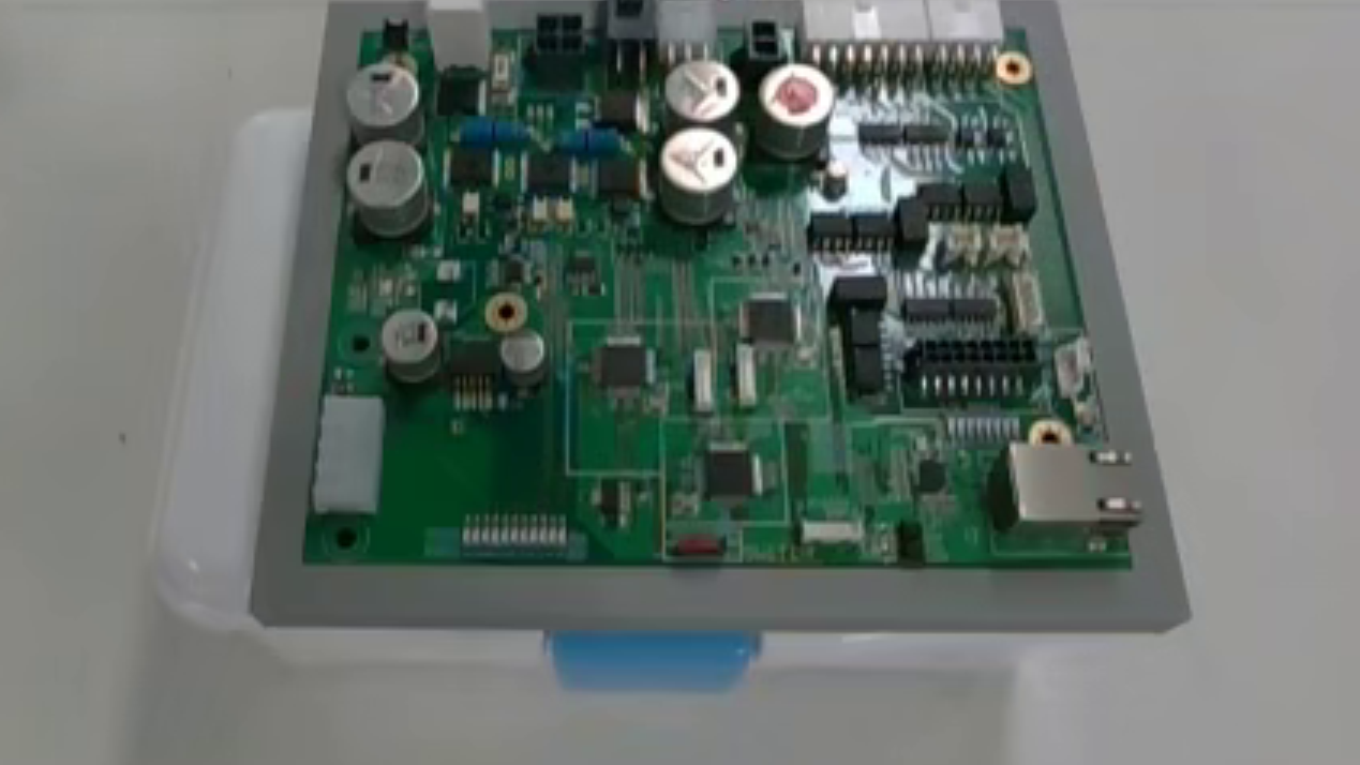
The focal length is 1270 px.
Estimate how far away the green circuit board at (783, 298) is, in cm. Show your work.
Physical size ~ 16.8 cm
Endpoints: (331, 295), (1077, 301)
Apparent size = sqrt((1077 - 331)**2 + (301 - 295)**2) = 746 px
Depth = focal length * physical size / apparent size = 1270 * 16.8 / 746 = 28.6 cm
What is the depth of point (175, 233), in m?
0.46
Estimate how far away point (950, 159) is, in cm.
30.1
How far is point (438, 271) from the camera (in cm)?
29.3
